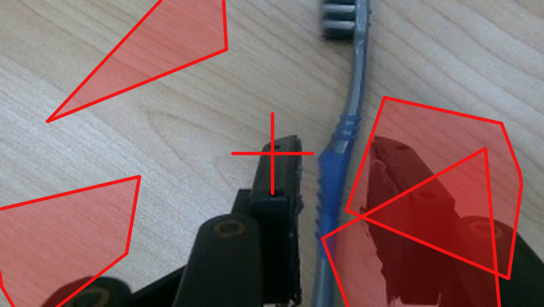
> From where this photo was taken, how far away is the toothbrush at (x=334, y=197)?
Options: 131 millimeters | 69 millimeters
131 millimeters
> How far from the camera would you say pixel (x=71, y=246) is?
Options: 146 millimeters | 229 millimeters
146 millimeters
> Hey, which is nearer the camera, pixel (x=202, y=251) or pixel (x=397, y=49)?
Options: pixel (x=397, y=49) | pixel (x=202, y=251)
pixel (x=202, y=251)
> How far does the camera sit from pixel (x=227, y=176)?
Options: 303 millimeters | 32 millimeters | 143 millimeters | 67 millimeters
143 millimeters
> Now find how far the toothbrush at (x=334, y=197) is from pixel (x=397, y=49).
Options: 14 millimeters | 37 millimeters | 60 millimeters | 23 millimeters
60 millimeters
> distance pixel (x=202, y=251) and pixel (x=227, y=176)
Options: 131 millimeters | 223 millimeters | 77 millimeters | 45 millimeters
77 millimeters
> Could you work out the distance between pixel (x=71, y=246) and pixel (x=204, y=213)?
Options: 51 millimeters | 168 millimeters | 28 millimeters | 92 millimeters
51 millimeters
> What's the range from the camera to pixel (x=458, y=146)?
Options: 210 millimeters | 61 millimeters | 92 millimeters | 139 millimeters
139 millimeters
